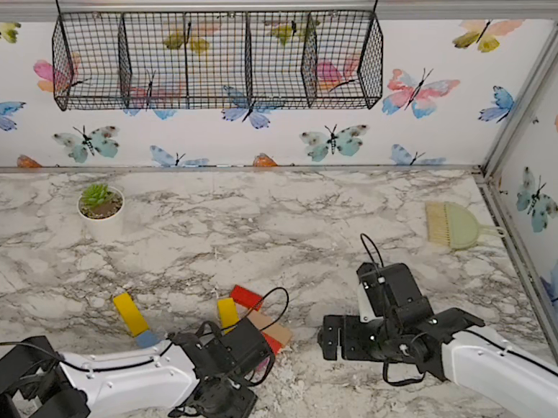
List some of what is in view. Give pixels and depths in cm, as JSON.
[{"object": "yellow block long", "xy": [137, 325], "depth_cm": 98.3}, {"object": "small potted succulent", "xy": [101, 205], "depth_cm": 105.8}]
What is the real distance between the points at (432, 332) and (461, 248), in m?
0.534
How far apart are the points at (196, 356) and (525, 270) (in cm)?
79.8
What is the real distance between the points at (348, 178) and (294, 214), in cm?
17.0
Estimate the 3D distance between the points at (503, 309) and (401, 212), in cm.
27.3
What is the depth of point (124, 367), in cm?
54.8
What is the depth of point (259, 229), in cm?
113.1
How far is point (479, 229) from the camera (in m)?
1.118
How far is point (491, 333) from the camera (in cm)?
60.2
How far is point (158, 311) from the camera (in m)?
1.007
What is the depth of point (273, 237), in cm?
111.8
